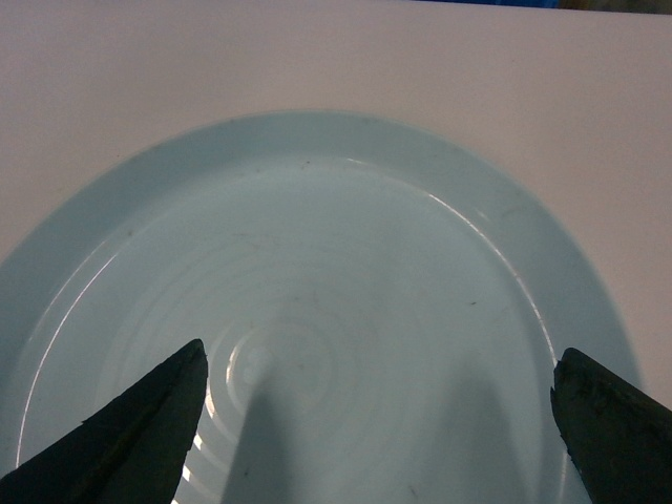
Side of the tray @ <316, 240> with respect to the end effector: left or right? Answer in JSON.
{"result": "left"}
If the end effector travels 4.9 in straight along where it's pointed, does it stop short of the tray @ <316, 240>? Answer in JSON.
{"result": false}
